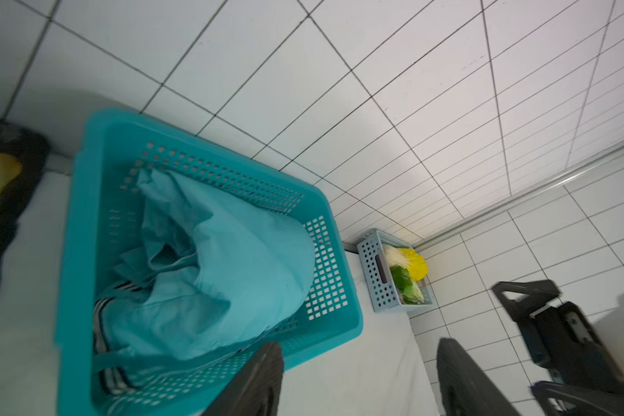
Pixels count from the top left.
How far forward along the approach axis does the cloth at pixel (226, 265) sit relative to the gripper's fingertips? 5.6 inches
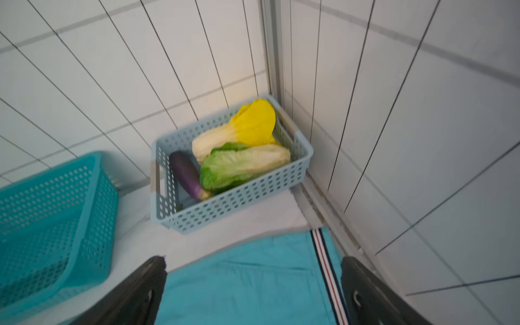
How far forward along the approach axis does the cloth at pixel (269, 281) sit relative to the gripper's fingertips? 4.7 inches
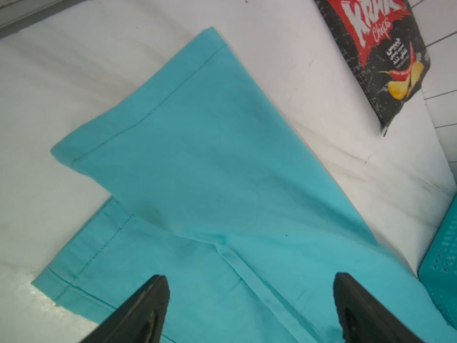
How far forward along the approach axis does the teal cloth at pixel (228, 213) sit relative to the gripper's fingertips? 2.7 inches
